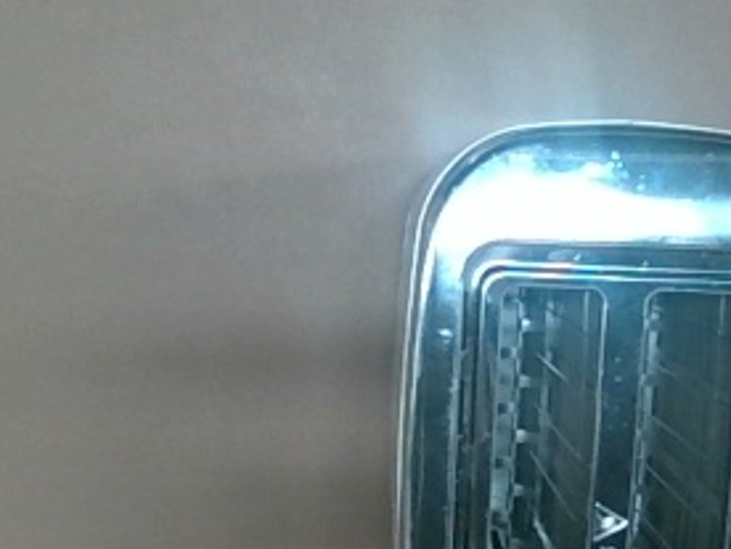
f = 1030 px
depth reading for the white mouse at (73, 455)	Can't see any white mouse.
